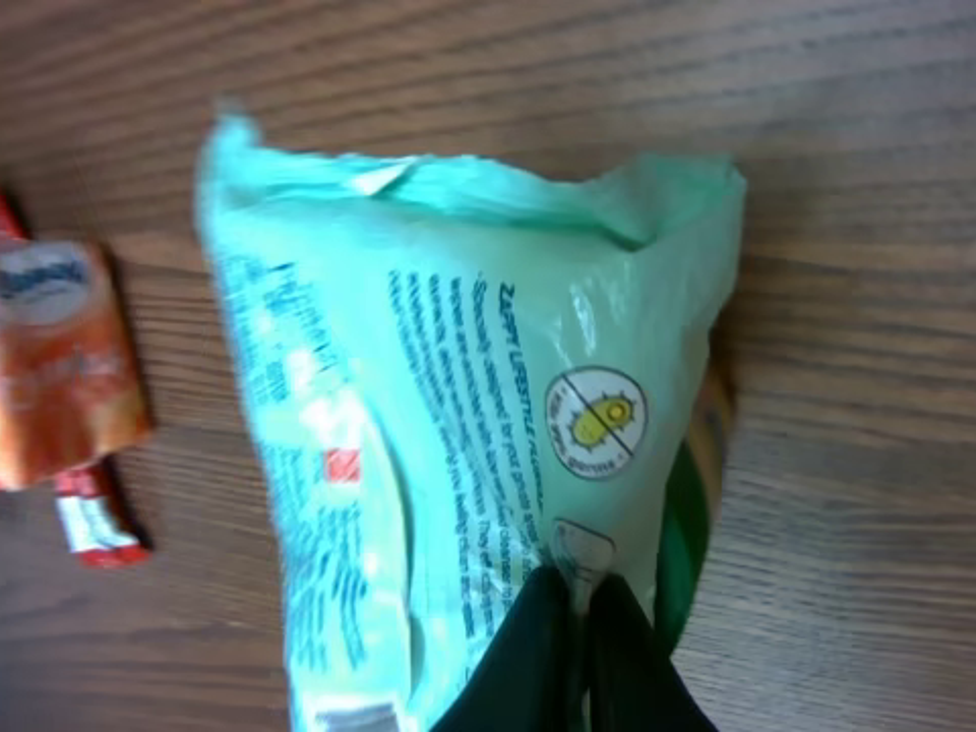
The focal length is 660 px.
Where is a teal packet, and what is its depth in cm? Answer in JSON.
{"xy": [472, 303], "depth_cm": 8.9}
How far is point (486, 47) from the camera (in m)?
0.181
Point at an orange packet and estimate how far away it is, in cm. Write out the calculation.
Position in the image: (37, 358)
Endpoints: (7, 247), (62, 470)
Size in pixels = √((62 − 7)² + (470 − 247)²) = 230 px
Actual size ≈ 7.5 cm
Distance from the camera = focal length × actual size ÷ size in pixels = 660 × 7.5 ÷ 230 = 21.5 cm
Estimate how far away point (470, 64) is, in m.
0.183
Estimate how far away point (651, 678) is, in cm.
6.3
